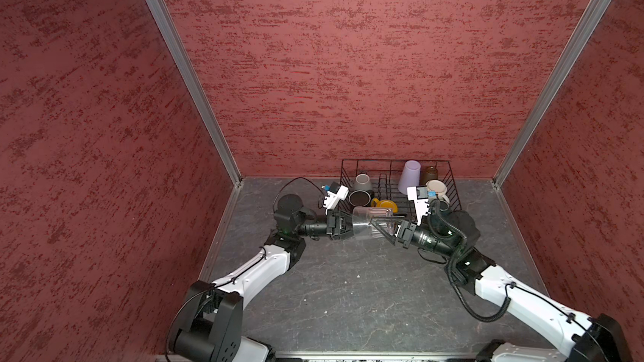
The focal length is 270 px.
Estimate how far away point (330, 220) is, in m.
0.662
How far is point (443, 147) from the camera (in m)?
1.137
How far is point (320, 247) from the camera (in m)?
1.015
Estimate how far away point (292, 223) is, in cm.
63.1
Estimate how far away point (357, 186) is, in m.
1.070
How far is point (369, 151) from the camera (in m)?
1.154
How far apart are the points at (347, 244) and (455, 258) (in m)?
0.511
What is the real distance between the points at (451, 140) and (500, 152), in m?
0.241
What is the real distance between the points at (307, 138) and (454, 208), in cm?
63.5
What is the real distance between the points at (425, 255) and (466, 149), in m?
0.492
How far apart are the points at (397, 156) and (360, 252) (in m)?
0.454
